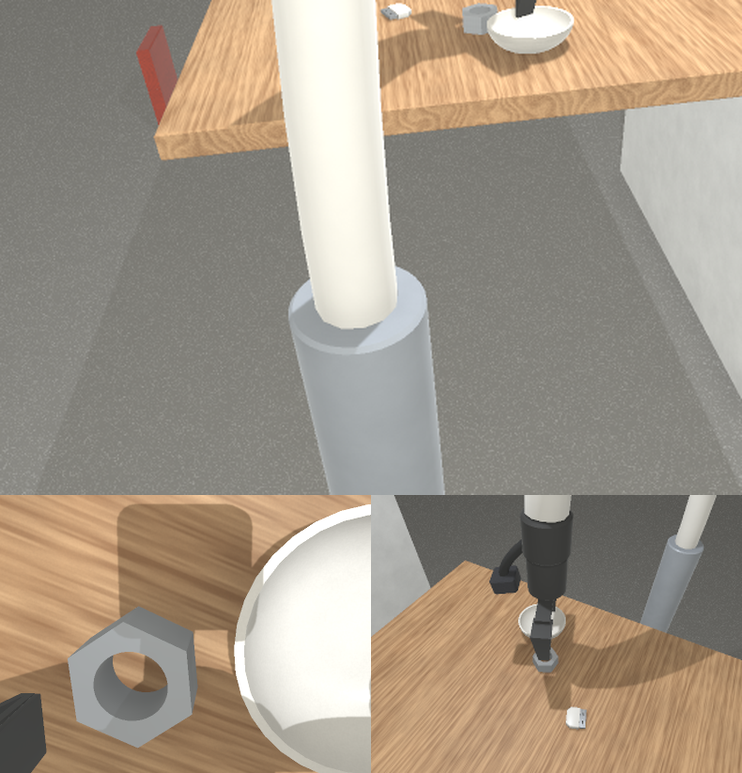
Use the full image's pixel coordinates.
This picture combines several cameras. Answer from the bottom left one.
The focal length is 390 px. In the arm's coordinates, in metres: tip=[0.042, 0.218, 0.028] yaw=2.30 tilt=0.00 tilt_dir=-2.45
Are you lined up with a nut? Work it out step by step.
Nut: pixel (122, 701)
Going straight down, the gripper lands at: (236, 662)
Gap right in the image ≈ -0.040 m
Gap up in the image ≈ -0.011 m
Image right, in the arm's axes = (cos(yaw), sin(yaw)) = (cos(2.30), sin(2.30)) = (-0.666, 0.746)
Image up, in the arm's axes = (-sin(yaw), cos(yaw)) = (-0.746, -0.666)
Move = gap right × image right + gap up × image up = -0.040 × (-0.666, 0.746) + (-0.011) × (-0.746, -0.666) = (0.035, -0.023) m
Target = tip + move = (0.042, 0.218) + (0.035, -0.023) = (0.077, 0.195) m
Distance to move = √(0.035² + (-0.023)²) = 0.042 m
Lined up (within 0.02 m)? 0.042 ≥ 0.02, so no
